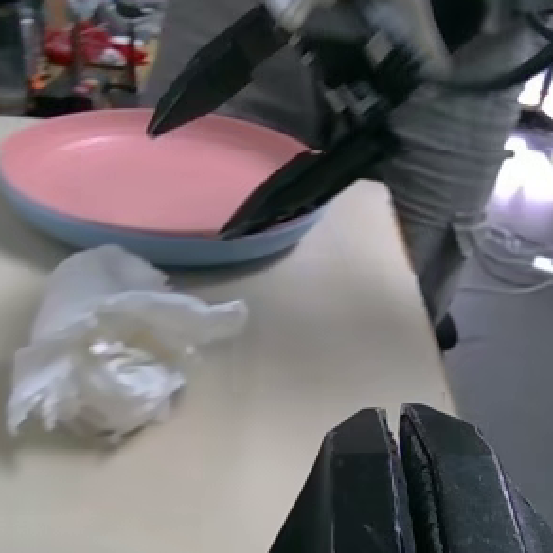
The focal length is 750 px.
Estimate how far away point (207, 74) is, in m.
0.30
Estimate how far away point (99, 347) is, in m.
0.25
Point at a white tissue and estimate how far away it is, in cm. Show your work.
Pixel: (116, 338)
Opposite edges: (89, 431), (160, 270)
Size in pixels = √((160 - 89)² + (431 - 270)²) = 176 px
Actual size ≈ 6.5 cm
Distance from the camera = focal length · actual size / size in pixels = 750 · 6.5 / 176 = 27.7 cm
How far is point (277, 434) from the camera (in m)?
0.29
